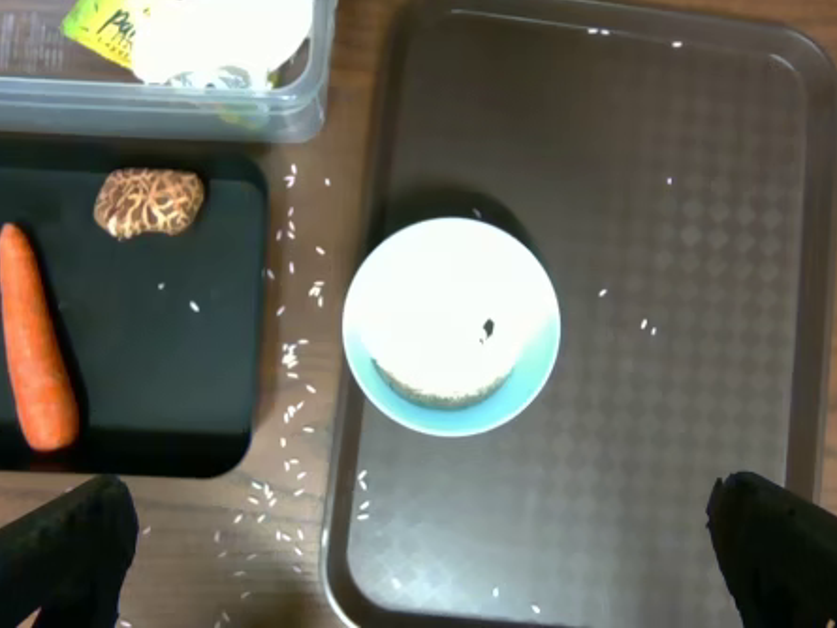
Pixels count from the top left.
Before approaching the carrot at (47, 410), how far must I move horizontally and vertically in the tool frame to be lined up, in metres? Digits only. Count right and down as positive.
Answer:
(-0.214, 0.140)
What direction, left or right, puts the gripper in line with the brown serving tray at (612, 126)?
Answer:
right
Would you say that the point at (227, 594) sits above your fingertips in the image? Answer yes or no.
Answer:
no
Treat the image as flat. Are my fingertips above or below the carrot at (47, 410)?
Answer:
below
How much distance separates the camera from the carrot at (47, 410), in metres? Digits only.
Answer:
0.344
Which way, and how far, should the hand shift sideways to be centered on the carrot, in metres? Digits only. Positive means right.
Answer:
-0.214
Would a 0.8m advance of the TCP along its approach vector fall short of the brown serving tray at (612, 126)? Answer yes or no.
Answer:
no
